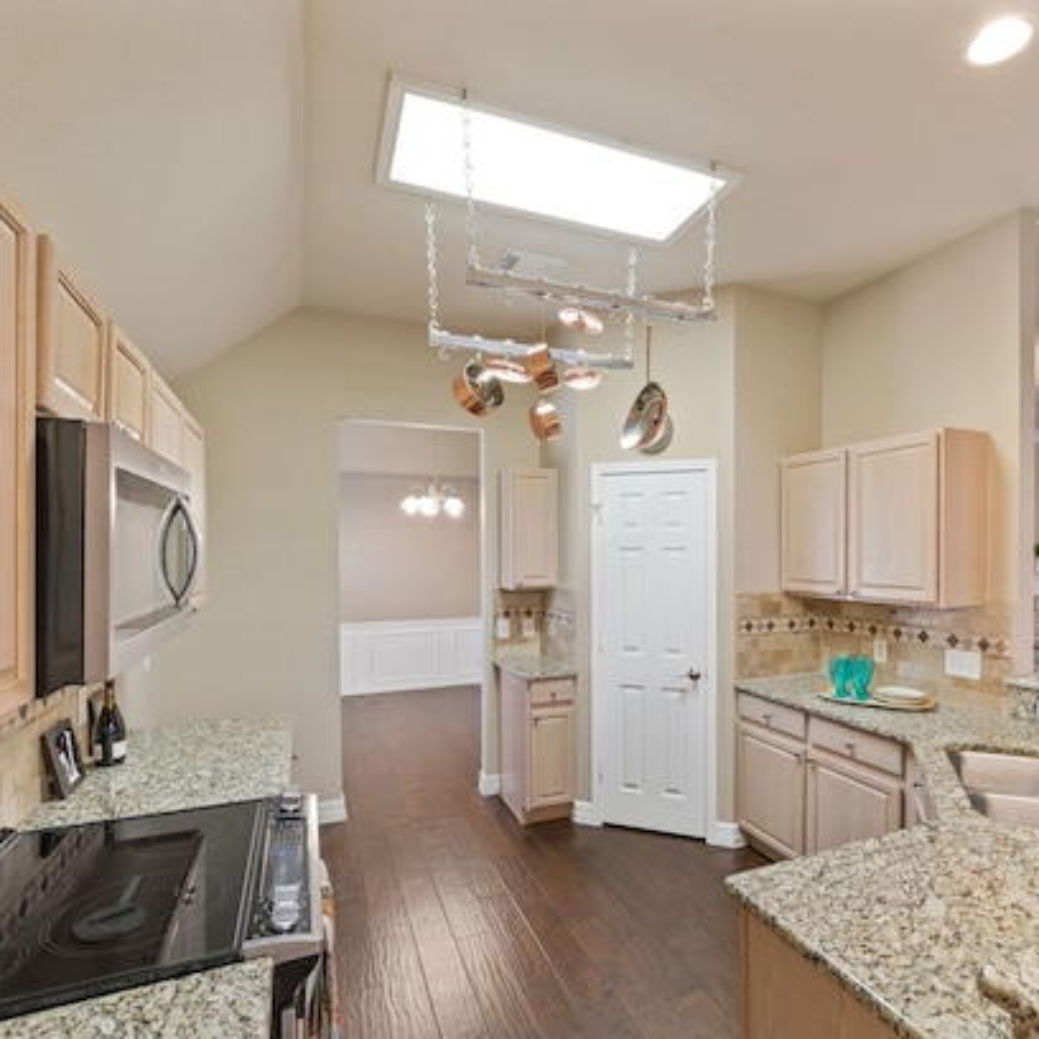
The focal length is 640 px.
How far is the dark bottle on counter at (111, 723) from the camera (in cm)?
224.6
